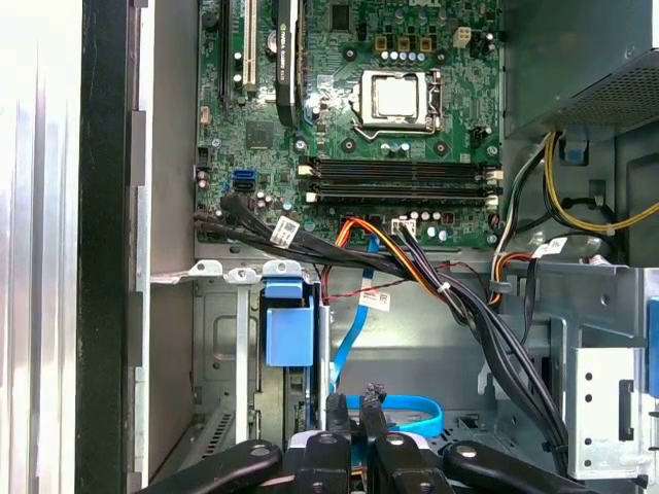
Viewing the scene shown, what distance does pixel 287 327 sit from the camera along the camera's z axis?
0.185 meters

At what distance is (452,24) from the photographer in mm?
333

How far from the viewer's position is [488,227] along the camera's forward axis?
1.098 ft

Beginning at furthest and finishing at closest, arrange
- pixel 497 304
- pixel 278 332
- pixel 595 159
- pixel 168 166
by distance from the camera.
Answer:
pixel 595 159 > pixel 497 304 > pixel 168 166 > pixel 278 332

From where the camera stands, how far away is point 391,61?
329 mm

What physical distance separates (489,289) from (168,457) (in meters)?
0.266

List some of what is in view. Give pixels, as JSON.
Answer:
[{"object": "looped blue data cable", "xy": [435, 419]}]

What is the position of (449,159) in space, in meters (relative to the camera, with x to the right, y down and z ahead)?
(0.099, -0.076, 0.332)

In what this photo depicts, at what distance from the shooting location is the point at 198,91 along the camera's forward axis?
0.323 metres

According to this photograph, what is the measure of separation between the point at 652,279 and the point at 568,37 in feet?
0.545

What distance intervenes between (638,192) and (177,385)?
38.4cm

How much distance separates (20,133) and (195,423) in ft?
0.910

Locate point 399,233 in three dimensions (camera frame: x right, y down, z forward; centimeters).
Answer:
(5.2, -1.4, 29.9)

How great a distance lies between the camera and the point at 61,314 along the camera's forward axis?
33.2 centimetres

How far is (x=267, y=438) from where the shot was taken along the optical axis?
189 millimetres

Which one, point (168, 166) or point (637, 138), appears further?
point (637, 138)

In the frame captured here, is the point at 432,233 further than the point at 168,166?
Yes

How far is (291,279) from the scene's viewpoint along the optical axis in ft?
0.609
